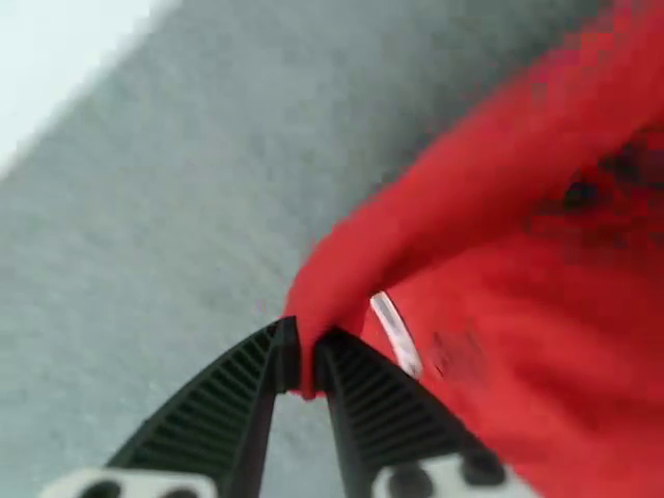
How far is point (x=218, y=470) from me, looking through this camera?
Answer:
Roughly 0.079 metres.
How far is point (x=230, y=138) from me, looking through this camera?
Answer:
Roughly 0.288 metres.
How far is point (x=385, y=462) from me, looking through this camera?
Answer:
Roughly 0.081 metres.
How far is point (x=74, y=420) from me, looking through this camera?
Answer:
Roughly 0.335 metres.
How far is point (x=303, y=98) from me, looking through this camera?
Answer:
Roughly 0.271 metres.
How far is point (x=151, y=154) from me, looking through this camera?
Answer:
Roughly 0.311 metres.
